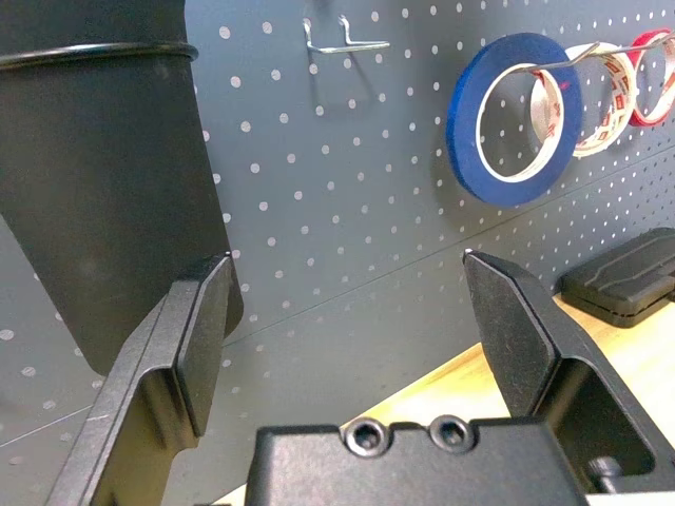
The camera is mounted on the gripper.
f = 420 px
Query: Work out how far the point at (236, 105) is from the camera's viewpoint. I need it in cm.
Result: That's 21.2cm.
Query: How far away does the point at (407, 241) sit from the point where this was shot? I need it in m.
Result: The depth is 0.309m.
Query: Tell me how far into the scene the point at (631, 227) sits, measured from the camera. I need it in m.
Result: Looks like 0.495m.
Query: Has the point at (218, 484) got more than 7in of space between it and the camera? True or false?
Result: true
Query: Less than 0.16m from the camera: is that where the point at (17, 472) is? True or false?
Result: false
